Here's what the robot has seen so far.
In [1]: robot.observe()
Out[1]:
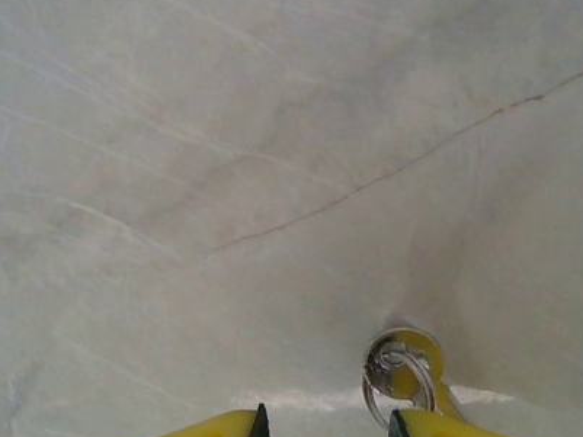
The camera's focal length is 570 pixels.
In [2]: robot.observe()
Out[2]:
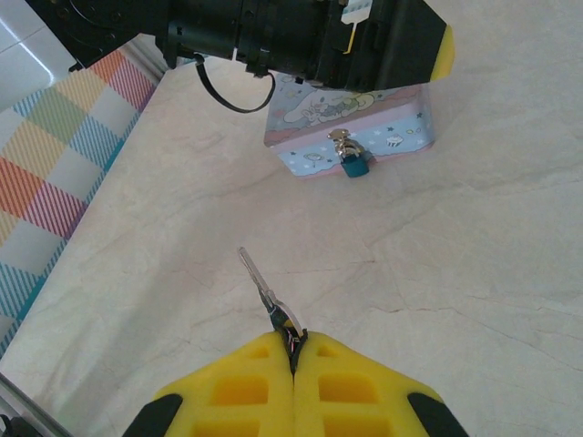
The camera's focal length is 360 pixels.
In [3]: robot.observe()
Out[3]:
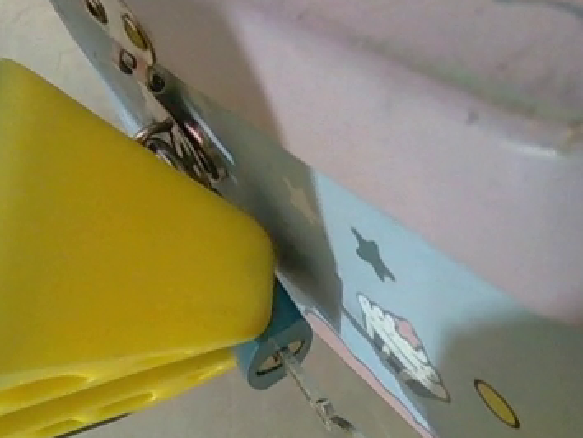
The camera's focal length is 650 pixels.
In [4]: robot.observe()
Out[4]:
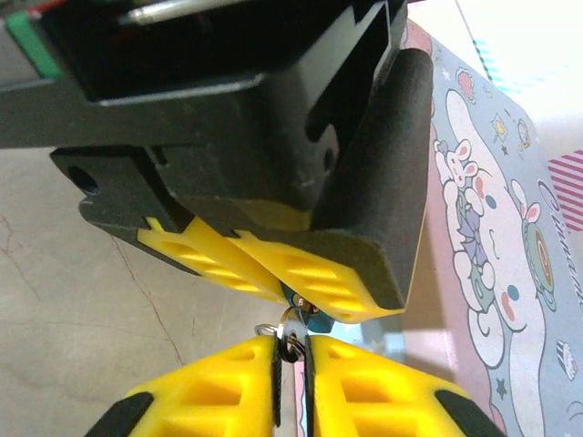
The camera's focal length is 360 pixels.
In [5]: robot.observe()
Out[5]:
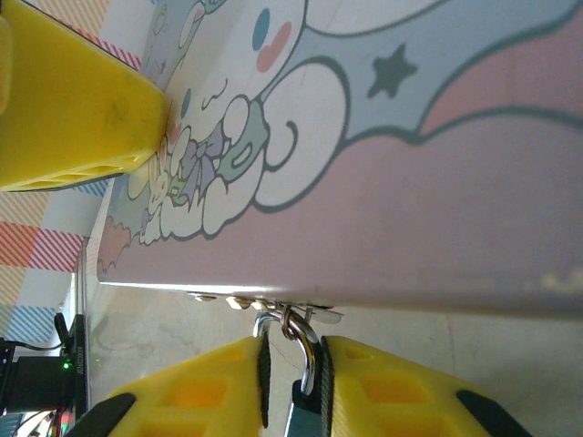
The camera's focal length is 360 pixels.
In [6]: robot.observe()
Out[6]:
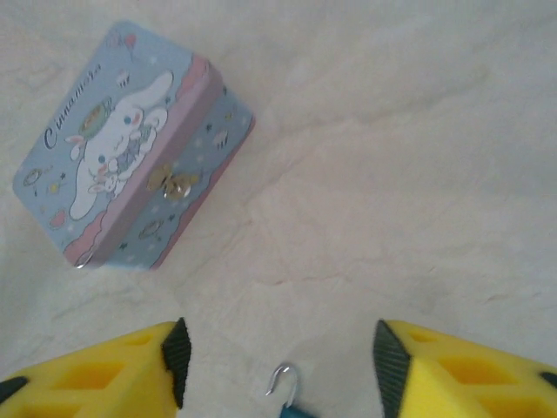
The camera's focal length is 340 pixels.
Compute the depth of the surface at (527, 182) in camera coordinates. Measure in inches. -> The camera depth at the surface at (527, 182) is 8.3 in.
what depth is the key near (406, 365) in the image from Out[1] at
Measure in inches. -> Along the camera's viewing axis, the key near (406, 365) in the image from Out[1] is 4.0 in out.
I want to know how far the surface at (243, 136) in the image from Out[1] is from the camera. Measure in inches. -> The distance between the lens and the surface at (243, 136) in the image from Out[1] is 3.9 in.
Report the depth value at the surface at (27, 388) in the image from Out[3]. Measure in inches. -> The estimated depth of the surface at (27, 388) in the image from Out[3] from the camera is 3.1 in.
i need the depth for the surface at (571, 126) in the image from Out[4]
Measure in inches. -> Measured from the camera, the surface at (571, 126) in the image from Out[4] is 15.5 in away.
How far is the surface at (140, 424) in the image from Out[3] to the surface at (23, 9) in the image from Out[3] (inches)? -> The distance separating the surface at (140, 424) in the image from Out[3] and the surface at (23, 9) in the image from Out[3] is roughly 11.6 in.
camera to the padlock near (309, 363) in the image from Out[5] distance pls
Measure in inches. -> The padlock near (309, 363) in the image from Out[5] appears at a camera distance of 3.5 in.
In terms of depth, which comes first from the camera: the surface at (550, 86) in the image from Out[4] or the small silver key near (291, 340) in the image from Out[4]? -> Looking at the surface at (550, 86) in the image from Out[4] and the small silver key near (291, 340) in the image from Out[4], what sits nearer the lens is the small silver key near (291, 340) in the image from Out[4].
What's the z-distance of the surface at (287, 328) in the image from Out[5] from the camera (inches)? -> The surface at (287, 328) in the image from Out[5] has a depth from the camera of 3.6 in.
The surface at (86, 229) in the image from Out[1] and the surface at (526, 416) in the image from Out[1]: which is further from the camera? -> Of the surface at (86, 229) in the image from Out[1] and the surface at (526, 416) in the image from Out[1], the one with the larger depth is the surface at (86, 229) in the image from Out[1].
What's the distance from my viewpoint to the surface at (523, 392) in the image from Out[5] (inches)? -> The camera sees the surface at (523, 392) in the image from Out[5] at a depth of 3.2 in.
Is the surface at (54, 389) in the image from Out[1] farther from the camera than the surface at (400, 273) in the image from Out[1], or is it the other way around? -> Between the surface at (400, 273) in the image from Out[1] and the surface at (54, 389) in the image from Out[1], the one that lies farther from the camera is the surface at (54, 389) in the image from Out[1].
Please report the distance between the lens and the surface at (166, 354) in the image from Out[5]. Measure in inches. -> Looking through the camera, the surface at (166, 354) in the image from Out[5] is about 9.8 in away.
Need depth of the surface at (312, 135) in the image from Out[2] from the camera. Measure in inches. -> The distance from the camera to the surface at (312, 135) in the image from Out[2] comes out to 14.7 in.
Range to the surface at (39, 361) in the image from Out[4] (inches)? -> The surface at (39, 361) in the image from Out[4] lies at roughly 4.0 in from the camera.
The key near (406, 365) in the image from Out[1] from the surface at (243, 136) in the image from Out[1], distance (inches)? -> The key near (406, 365) in the image from Out[1] and the surface at (243, 136) in the image from Out[1] are 2.0 in apart.
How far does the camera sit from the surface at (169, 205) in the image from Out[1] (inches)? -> Looking through the camera, the surface at (169, 205) in the image from Out[1] is about 4.3 in away.
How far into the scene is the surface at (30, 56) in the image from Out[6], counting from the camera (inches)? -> The camera depth at the surface at (30, 56) in the image from Out[6] is 18.7 in.
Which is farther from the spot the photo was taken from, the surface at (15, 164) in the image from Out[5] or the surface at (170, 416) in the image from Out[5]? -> Ranking the surface at (15, 164) in the image from Out[5] and the surface at (170, 416) in the image from Out[5] by depth, the farther comes out as the surface at (15, 164) in the image from Out[5].
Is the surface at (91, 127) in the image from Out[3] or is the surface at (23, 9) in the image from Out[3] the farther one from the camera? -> Of the two, the surface at (91, 127) in the image from Out[3] and the surface at (23, 9) in the image from Out[3], the farther is the surface at (23, 9) in the image from Out[3].
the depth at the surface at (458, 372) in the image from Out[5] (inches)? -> The surface at (458, 372) in the image from Out[5] is at a depth of 3.7 in.
